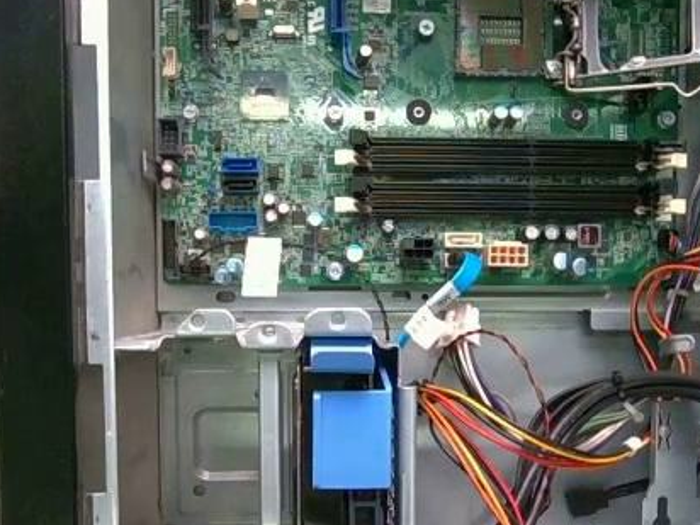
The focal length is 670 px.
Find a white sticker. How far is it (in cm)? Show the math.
Pixel: (264, 250)
Edges: (259, 296), (264, 238)
Size in pixels = √((264 - 259)² + (296 - 238)²) = 58 px
Actual size ≈ 2.3 cm
Distance = focal length · actual size / size in pixels = 670 · 2.3 / 58 = 26.6 cm
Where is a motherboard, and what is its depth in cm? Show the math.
Pixel: (366, 109)
Edges: (158, 107), (678, 107)
Size in pixels = 678 - 158 = 520 px
Actual size ≈ 24.3 cm
Distance = focal length · actual size / size in pixels = 670 · 24.3 / 520 = 31.3 cm
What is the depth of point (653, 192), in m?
0.307
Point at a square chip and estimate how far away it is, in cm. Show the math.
Pixel: (502, 21)
Edges: (457, 32), (544, 32)
Size in pixels = 544 - 457 = 87 px
Actual size ≈ 4.1 cm
Distance = focal length · actual size / size in pixels = 670 · 4.1 / 87 = 31.6 cm
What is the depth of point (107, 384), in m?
0.164
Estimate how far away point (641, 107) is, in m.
0.315
